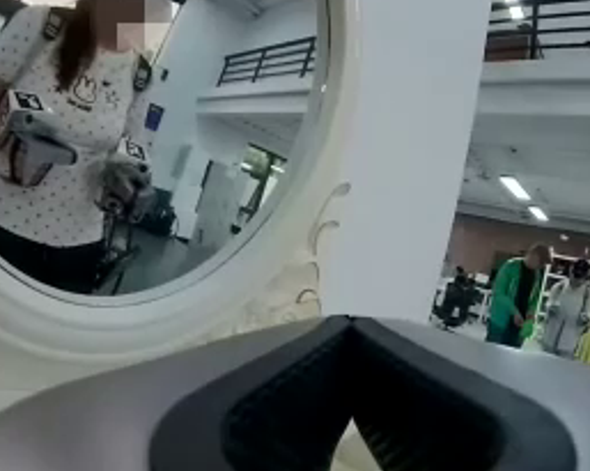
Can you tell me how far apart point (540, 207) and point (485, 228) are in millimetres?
1055

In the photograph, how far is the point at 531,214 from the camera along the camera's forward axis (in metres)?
5.077

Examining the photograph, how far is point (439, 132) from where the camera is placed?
765 millimetres

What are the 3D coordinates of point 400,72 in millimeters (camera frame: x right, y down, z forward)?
(194, -302, 574)

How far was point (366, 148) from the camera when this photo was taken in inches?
21.51

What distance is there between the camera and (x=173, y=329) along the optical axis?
1.278 feet

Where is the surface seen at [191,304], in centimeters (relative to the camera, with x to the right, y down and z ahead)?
(-11.7, 8.0, 40.4)

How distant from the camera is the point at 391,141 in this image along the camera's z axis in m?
0.600

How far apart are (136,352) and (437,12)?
2.783 ft

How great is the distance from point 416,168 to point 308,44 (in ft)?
1.261

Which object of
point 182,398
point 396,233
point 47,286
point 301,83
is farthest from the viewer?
point 396,233

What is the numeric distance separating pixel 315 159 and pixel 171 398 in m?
0.430

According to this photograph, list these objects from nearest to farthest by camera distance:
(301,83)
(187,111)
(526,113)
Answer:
(187,111), (301,83), (526,113)

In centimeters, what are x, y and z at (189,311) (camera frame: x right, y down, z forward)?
(-11.8, 8.6, 39.8)

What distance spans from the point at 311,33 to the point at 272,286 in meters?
0.362

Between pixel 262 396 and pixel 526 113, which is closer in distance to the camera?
pixel 262 396

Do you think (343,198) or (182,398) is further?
(343,198)

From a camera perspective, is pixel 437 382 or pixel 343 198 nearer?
pixel 437 382

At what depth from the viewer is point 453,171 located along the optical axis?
0.890 m

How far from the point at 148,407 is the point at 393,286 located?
727 mm

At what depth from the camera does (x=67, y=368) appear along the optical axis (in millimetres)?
330

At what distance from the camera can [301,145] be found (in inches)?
19.10

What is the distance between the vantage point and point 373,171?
0.579 metres
